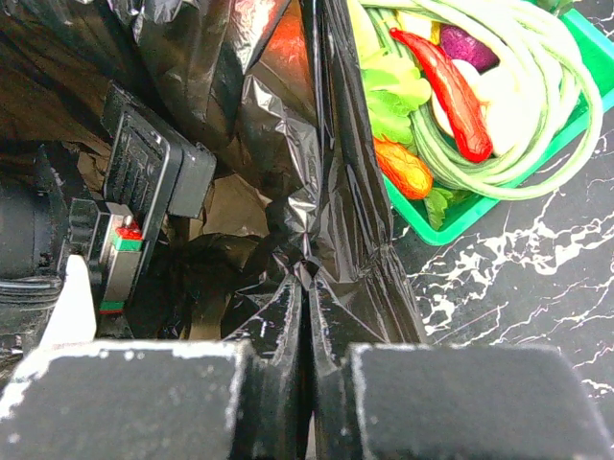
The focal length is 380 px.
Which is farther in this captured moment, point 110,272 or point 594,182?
point 594,182

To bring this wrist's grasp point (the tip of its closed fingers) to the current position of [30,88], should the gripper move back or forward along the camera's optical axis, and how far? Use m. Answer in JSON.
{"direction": "forward", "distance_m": 0.028}

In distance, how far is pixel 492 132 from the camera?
1.171 ft

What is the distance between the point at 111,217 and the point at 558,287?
41.7 centimetres

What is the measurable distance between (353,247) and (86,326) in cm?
9.0

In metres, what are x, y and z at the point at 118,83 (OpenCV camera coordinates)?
(-0.086, -0.067, 0.167)

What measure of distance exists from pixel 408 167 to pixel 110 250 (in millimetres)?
294

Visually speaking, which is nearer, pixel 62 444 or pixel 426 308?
pixel 62 444

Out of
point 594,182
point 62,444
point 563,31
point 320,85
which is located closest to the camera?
point 62,444

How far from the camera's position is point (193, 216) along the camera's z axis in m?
0.126

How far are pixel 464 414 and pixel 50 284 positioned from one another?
129 mm

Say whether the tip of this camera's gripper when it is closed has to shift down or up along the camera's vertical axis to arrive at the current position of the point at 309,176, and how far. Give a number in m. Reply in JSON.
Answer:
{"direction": "up", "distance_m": 0.037}

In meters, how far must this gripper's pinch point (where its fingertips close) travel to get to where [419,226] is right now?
0.219

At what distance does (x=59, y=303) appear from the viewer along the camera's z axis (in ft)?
0.383

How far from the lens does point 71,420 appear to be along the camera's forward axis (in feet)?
0.100

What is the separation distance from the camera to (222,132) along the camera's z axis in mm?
145

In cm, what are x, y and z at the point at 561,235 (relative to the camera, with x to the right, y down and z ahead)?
(26.0, 0.1, 38.6)

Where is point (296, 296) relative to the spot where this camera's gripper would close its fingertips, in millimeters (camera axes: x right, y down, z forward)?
(-2, -1, -39)

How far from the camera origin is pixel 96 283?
11.9cm

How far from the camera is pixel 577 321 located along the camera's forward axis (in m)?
0.376

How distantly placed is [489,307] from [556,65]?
0.232m

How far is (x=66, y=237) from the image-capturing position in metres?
0.116

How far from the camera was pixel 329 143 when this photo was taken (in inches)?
4.80

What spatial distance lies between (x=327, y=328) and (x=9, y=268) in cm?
10.1

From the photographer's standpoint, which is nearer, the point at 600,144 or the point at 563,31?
the point at 563,31

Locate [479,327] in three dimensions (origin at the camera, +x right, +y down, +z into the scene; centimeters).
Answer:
(17.4, 9.7, 38.6)

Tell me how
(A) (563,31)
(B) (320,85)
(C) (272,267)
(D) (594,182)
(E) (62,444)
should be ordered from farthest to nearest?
(D) (594,182) → (A) (563,31) → (C) (272,267) → (B) (320,85) → (E) (62,444)
